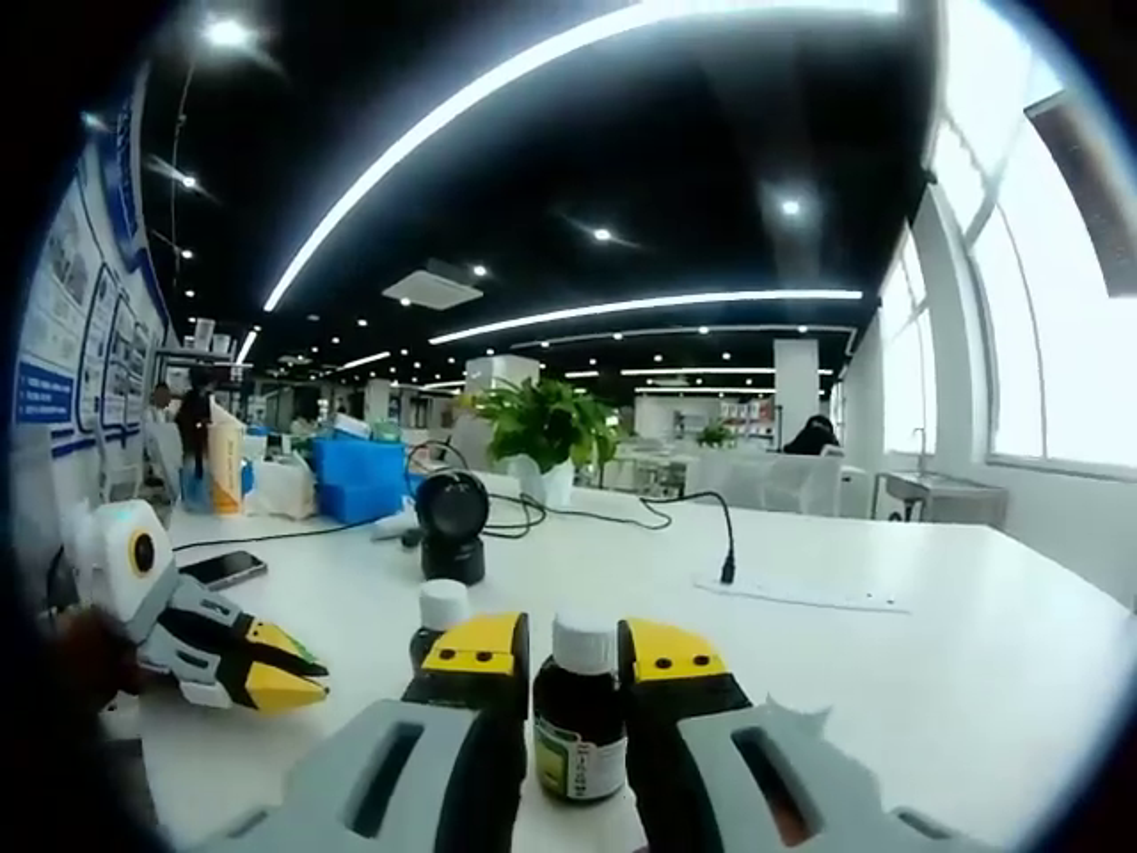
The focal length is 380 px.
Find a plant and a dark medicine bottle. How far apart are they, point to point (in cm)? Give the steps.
Plant: pixel (546, 422), depth ≈ 84.6 cm
Dark medicine bottle: pixel (578, 720), depth ≈ 11.9 cm
Offset across the image ≈ 16.9 cm
Depth offset = 84.6 - 11.9 = 72.7 cm
Total distance = √(offset across the image² + depth offset²) = √(16.9² + 72.7²) = 74.6 cm
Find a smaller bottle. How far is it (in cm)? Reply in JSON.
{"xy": [445, 599], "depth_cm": 17.7}
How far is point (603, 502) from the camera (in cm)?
100.9
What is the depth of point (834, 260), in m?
2.77
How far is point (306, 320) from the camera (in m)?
4.64
